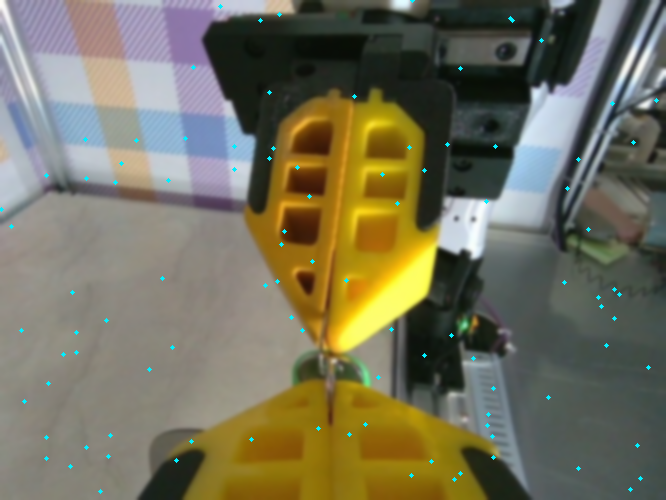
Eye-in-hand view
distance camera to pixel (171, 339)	0.54 metres.
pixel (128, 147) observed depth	0.84 metres.
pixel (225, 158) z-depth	0.82 metres.
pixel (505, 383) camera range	0.51 metres.
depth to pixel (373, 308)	0.10 metres.
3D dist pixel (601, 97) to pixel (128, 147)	0.87 metres.
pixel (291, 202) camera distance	0.10 metres.
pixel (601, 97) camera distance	0.64 metres.
